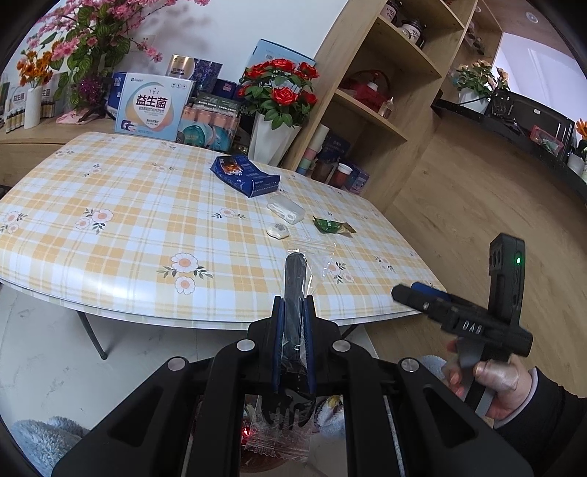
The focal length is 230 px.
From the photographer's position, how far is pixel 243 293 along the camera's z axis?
0.296 m

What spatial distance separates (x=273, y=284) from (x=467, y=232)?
2.517 feet

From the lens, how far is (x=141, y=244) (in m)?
0.273

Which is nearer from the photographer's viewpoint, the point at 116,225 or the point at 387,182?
the point at 116,225

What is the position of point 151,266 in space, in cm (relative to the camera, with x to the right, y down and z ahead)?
(-18.4, 3.0, 25.5)

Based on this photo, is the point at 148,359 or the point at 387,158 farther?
the point at 387,158

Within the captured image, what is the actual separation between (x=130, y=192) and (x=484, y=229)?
3.382 ft

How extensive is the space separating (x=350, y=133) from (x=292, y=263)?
1177 mm

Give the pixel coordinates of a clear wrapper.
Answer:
(295,279)

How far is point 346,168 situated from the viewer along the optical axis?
90.7cm

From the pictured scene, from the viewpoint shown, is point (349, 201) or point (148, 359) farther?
point (349, 201)

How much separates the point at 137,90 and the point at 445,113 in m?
1.272

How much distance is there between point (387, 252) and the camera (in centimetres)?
61.6

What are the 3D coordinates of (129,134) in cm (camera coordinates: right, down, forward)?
(-60.0, -40.5, 60.3)

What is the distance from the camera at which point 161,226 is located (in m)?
0.317

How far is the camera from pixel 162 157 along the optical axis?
49.3cm

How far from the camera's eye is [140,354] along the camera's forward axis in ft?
1.719

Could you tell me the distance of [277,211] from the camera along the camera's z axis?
0.505 meters
